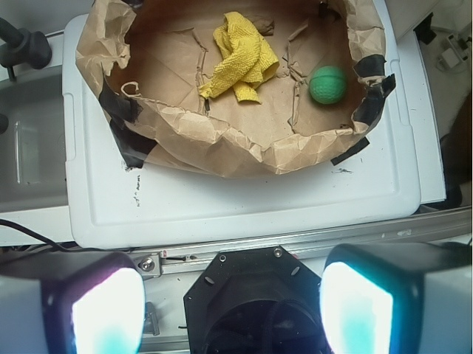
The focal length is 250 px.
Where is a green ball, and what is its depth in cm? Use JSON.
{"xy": [328, 84], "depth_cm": 25.1}
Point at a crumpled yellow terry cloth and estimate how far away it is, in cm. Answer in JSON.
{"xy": [240, 57], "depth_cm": 23.9}
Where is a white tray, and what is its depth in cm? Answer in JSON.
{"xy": [222, 206], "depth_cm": 27.5}
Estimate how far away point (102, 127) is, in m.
0.28
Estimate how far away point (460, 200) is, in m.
0.27
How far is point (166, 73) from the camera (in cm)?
28.5
